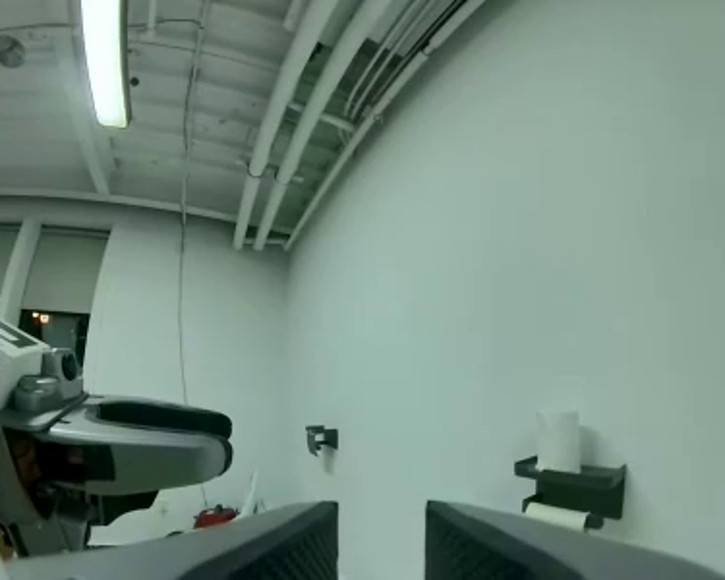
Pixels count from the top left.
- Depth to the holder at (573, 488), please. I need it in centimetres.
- 31.2 centimetres
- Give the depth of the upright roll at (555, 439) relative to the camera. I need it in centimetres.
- 34.9 centimetres
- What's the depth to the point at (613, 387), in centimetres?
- 35.4 centimetres
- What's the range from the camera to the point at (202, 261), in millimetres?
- 2251 millimetres
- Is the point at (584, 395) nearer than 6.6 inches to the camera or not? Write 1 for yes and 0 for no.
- 0
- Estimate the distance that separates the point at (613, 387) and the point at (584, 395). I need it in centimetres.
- 5.3 centimetres
